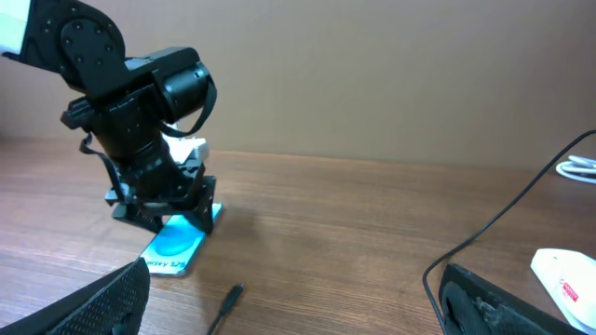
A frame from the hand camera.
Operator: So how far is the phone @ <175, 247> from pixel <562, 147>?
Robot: I get 652 mm.
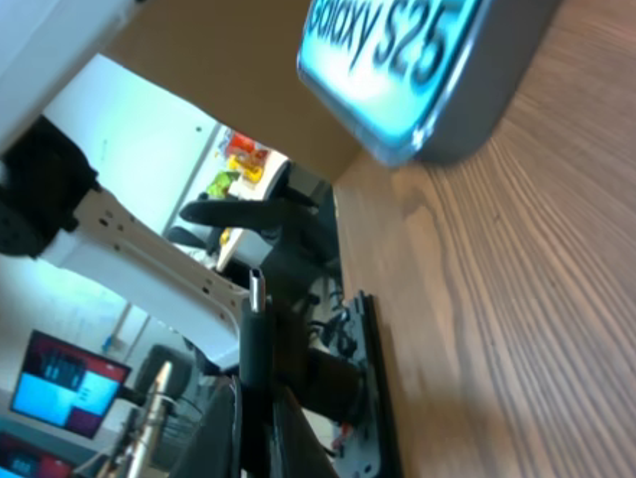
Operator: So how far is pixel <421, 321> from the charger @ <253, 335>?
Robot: I get 433 mm.
